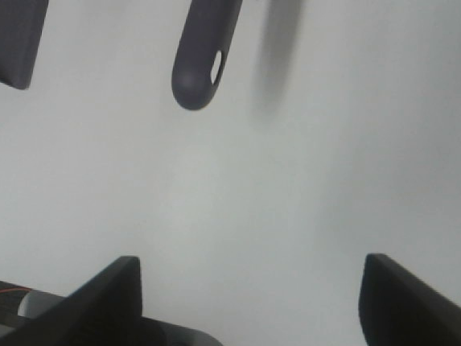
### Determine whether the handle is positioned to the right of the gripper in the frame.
no

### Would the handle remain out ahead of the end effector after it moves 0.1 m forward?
yes

